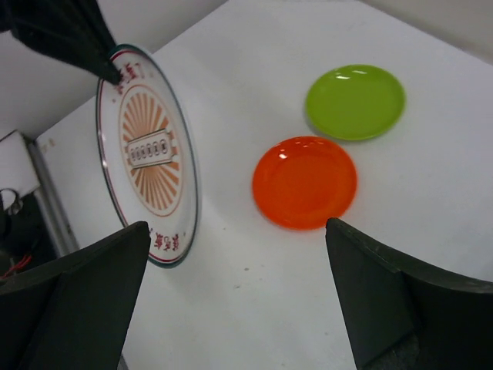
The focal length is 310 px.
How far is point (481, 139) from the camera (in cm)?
41.7
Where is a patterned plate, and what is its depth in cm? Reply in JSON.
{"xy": [146, 148], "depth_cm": 25.1}
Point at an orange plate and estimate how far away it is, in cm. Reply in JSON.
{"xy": [303, 185], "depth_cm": 44.6}
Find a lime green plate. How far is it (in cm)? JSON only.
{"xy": [357, 100], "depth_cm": 48.8}
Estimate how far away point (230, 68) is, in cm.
60.0
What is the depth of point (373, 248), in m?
0.101
